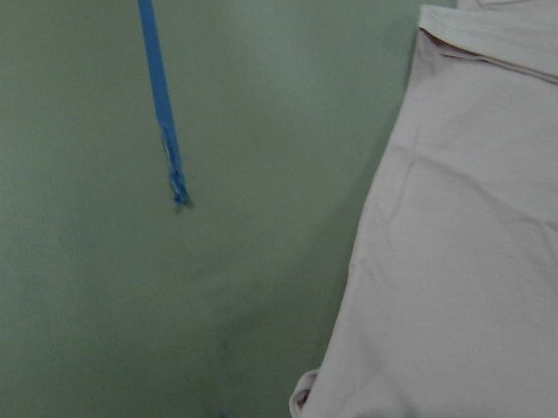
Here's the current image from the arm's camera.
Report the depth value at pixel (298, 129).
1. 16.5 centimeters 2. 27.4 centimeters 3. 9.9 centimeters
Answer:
2
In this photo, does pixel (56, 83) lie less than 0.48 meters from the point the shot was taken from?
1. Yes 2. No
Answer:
1
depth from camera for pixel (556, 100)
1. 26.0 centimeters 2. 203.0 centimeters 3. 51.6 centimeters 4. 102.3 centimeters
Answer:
1
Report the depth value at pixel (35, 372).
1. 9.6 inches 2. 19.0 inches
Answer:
1
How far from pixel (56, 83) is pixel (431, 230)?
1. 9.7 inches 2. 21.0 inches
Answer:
1
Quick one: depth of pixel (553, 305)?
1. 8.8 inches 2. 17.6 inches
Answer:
1
